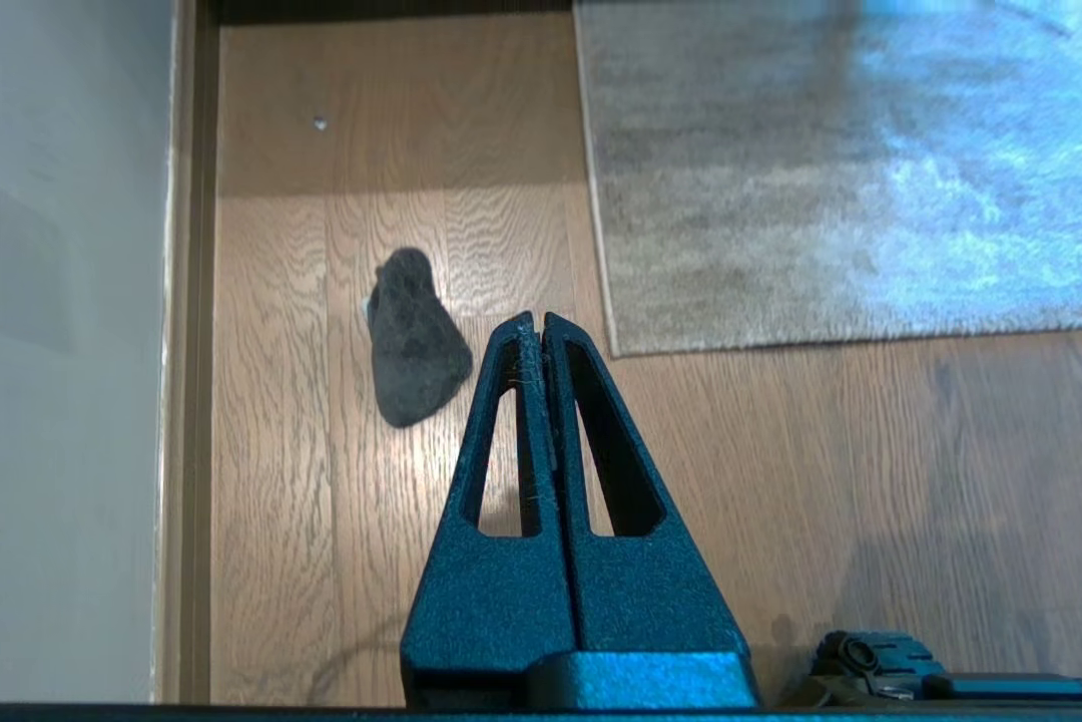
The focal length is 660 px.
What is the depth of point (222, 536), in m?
0.622
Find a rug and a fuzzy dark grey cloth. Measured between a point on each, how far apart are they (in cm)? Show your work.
Rug: at (858, 156), depth ≈ 69.1 cm
Fuzzy dark grey cloth: at (422, 359), depth ≈ 62.1 cm
Gap across the image ≈ 50.5 cm
Depth gap = 69.1 − 62.1 = 7.0 cm
Total distance = √(gap across the image² + depth gap²) = √(50.5² + 7.0²) = 51.0 cm
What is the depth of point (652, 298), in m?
0.665
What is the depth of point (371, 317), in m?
0.648
